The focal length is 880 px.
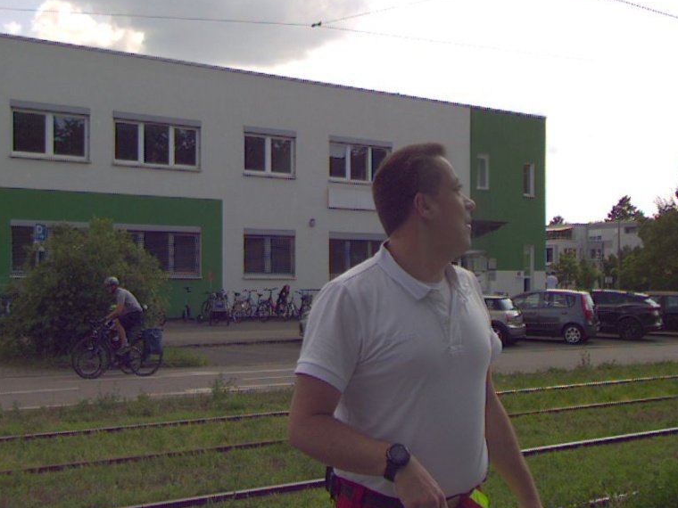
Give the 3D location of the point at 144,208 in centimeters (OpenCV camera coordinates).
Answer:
(-699, -157, 3092)

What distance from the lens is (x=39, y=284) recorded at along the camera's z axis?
17432 millimetres

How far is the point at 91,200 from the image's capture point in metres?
29.7

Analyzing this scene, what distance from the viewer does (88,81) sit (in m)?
29.7

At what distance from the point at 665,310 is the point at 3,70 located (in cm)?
2344

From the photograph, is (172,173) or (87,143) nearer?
(87,143)

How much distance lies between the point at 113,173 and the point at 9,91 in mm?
4370

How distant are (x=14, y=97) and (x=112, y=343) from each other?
1575 cm

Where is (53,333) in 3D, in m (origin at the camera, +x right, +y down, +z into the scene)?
(-5.96, 1.59, 17.74)

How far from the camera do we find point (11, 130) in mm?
33221

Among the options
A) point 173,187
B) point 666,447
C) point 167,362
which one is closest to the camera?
point 666,447

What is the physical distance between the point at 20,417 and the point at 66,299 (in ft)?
31.7

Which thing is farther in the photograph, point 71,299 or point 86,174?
point 86,174

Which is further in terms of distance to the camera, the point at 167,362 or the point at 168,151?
the point at 168,151

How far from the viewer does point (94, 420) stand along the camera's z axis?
8768mm

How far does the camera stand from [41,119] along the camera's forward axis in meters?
28.8

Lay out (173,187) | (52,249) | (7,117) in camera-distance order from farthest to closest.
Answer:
(173,187) > (7,117) > (52,249)

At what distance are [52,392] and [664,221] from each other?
39.4 m

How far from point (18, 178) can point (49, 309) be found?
1241 centimetres

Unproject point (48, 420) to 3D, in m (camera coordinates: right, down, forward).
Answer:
(-2.96, 1.62, 8.63)

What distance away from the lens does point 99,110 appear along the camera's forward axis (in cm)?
2994

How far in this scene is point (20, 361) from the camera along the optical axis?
16799mm

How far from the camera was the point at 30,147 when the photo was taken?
28508mm
